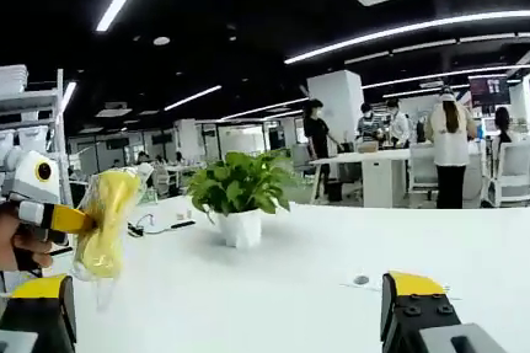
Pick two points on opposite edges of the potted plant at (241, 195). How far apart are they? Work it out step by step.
True span ≈ 26.1 cm
Endpoints: (217, 217), (277, 166)
Apparent span = √((277 - 217)² + (217 - 166)²) = 79 px
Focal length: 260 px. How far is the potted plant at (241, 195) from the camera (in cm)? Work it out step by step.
Depth = focal length · true span / apparent span = 260 · 26.1 / 79 = 85.9 cm
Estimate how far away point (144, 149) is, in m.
5.927
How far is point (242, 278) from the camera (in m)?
0.637
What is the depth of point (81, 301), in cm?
52.8
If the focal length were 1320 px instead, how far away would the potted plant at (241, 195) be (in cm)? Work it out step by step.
Depth = focal length · true span / apparent span = 1320 · 26.1 / 79 = 436.1 cm
